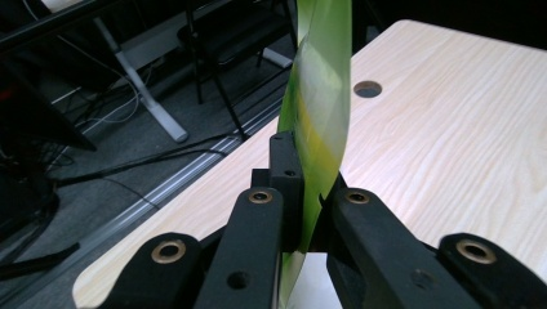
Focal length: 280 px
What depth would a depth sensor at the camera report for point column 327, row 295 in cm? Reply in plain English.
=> 30.8cm or so.
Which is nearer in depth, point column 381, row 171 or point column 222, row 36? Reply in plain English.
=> Point column 381, row 171 is closer to the camera.
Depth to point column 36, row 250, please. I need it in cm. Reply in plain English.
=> Its depth is about 116.6cm.
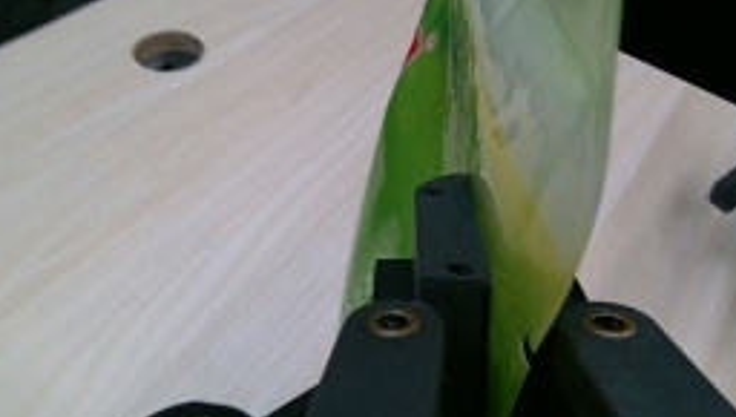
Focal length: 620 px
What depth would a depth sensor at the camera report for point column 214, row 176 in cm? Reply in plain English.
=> 39.6cm or so.
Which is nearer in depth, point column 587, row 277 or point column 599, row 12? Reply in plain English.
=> Point column 599, row 12 is closer to the camera.
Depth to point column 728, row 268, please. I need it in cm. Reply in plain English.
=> Its depth is about 38.0cm.
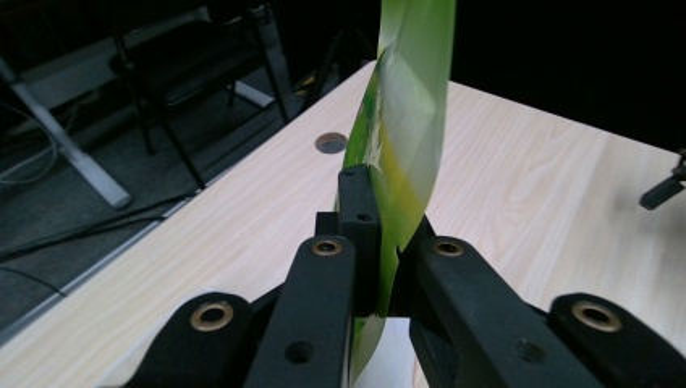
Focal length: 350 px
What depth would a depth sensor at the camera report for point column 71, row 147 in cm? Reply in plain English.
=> 139.6cm or so.
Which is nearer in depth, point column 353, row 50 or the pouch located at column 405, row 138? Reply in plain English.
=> The pouch located at column 405, row 138 is closer to the camera.
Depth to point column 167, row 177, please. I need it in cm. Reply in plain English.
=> Its depth is about 139.8cm.
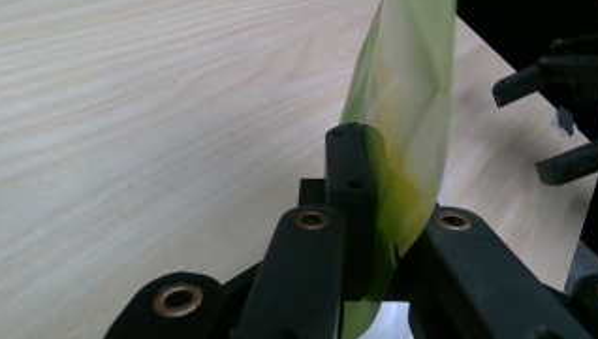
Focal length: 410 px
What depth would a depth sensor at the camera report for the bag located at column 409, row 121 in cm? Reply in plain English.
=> 7.8cm or so.
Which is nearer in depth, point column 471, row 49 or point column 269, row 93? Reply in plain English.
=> Point column 269, row 93 is closer to the camera.
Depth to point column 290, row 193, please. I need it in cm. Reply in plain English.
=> Its depth is about 23.7cm.
